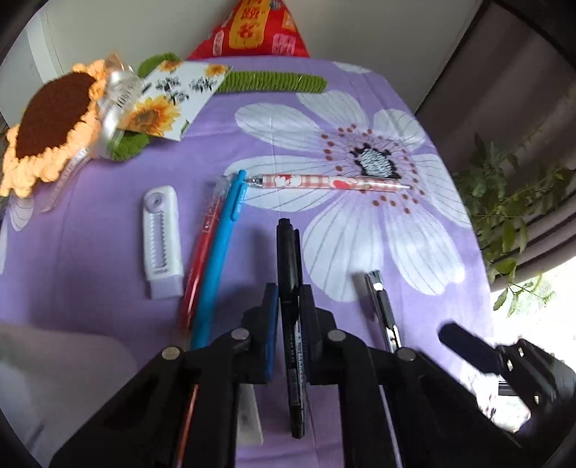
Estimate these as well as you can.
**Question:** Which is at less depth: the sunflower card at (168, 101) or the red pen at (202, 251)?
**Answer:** the red pen

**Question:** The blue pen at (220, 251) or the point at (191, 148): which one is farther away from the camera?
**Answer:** the point at (191, 148)

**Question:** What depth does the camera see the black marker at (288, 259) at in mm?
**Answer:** 127 millimetres

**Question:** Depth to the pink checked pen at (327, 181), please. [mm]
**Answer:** 167 millimetres

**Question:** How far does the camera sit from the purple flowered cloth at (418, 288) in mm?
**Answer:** 153 millimetres

